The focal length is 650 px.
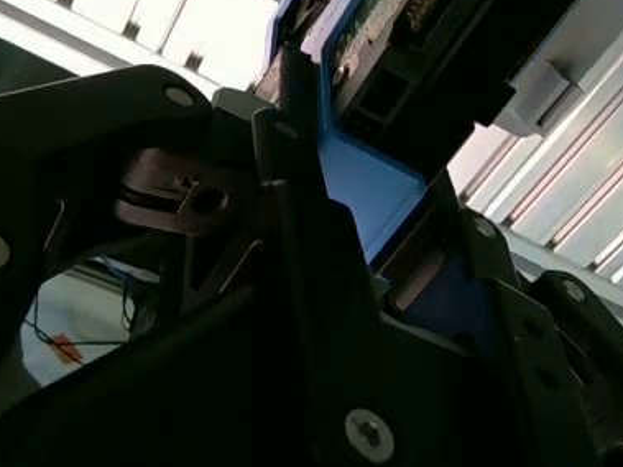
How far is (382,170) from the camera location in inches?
5.04

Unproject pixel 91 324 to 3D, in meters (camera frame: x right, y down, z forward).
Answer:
(-0.483, 0.198, 1.441)

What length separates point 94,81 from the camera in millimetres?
99

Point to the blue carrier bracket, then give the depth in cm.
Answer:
[357, 175], 13.0 cm

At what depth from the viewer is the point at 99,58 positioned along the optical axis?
14.89 inches

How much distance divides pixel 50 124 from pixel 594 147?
0.396 metres

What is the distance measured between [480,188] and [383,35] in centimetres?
32.6

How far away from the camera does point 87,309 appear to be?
1414mm

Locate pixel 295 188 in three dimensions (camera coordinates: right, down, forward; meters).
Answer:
(-0.003, -0.007, 0.098)

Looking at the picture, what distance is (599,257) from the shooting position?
47.4 cm

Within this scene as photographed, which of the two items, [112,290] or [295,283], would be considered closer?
[295,283]

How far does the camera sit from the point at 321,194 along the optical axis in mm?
100

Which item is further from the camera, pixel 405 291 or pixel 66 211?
pixel 405 291

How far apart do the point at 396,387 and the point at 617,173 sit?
0.406 meters

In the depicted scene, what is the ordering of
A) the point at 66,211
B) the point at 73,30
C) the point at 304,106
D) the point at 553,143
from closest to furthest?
the point at 66,211 → the point at 304,106 → the point at 73,30 → the point at 553,143

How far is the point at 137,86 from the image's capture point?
10.3 centimetres

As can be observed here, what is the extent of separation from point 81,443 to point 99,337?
1.490 meters

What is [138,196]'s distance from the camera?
10.4 centimetres
